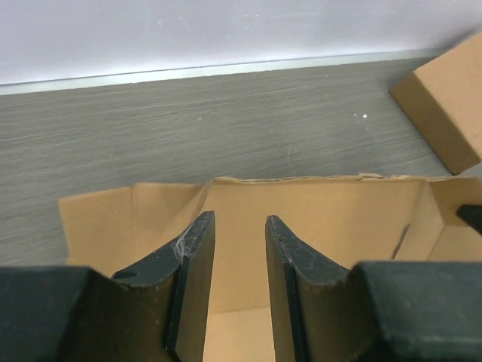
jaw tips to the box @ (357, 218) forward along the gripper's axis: 113 millimeters
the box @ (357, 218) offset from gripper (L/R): right 143 millimeters
